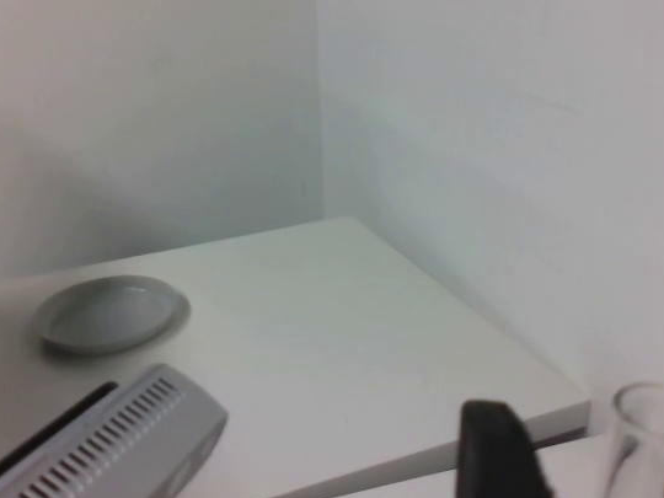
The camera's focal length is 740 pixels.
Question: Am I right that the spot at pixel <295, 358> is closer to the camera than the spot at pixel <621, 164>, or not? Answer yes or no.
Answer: no

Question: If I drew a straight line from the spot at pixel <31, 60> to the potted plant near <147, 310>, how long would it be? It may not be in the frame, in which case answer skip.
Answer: skip

